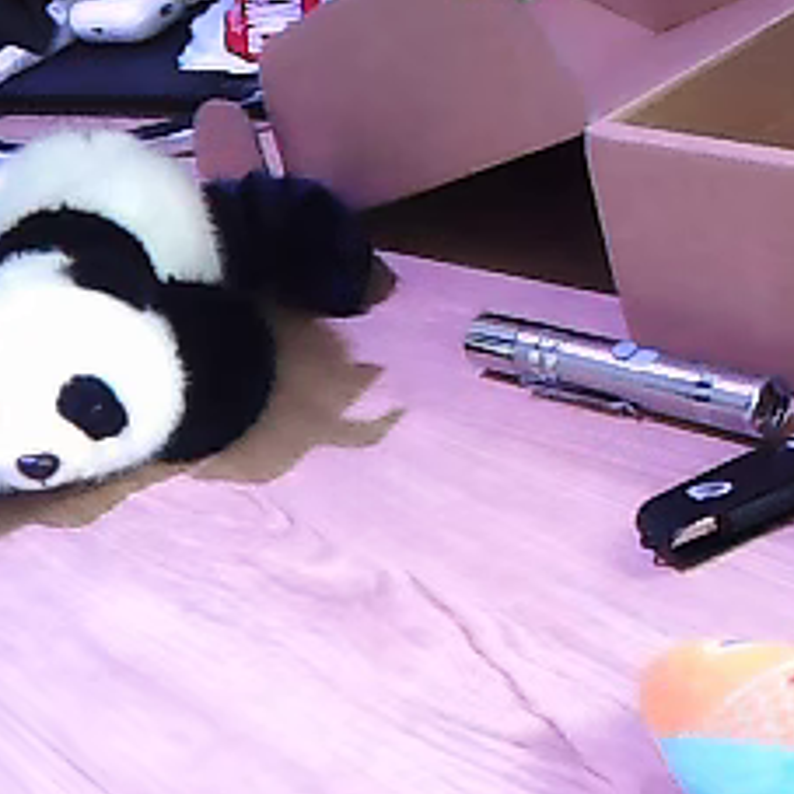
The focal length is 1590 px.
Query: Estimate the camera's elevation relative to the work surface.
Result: approximately 0.220 m
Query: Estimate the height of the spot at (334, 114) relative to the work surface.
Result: approximately 0.054 m
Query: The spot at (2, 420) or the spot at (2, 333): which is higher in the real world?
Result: the spot at (2, 333)
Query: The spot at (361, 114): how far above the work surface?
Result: approximately 0.057 m
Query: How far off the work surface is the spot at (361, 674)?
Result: approximately 0.000 m
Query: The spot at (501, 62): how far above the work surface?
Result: approximately 0.081 m
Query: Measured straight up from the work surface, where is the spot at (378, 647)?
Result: approximately 0.000 m
